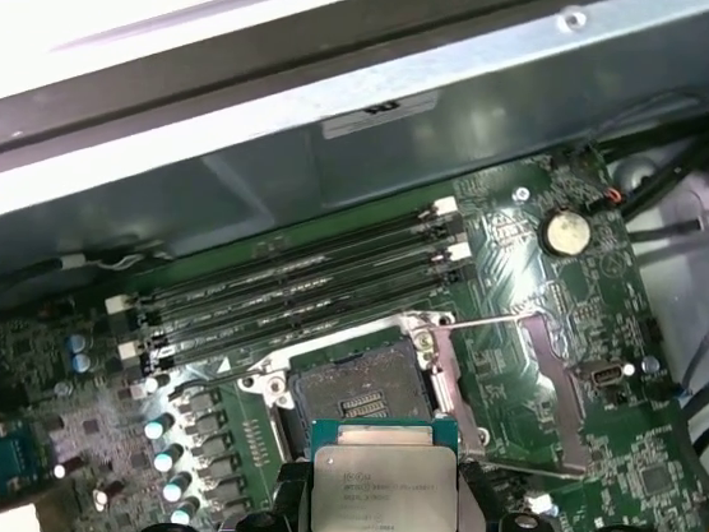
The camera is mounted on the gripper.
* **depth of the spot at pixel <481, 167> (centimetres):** 24.0
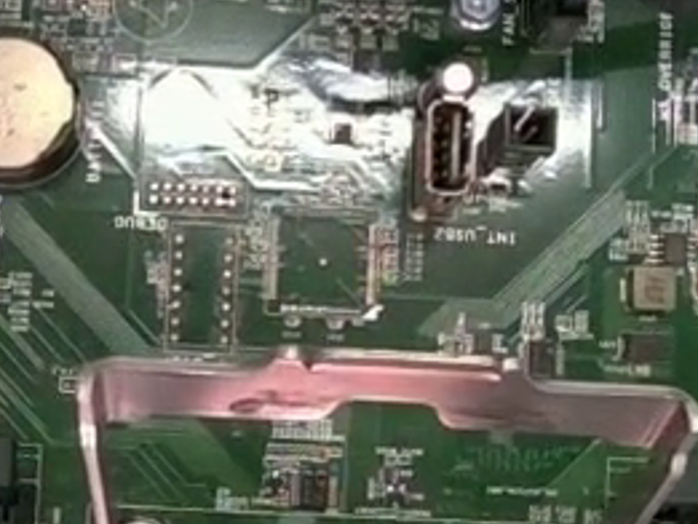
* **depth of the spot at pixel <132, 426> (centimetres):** 15.7
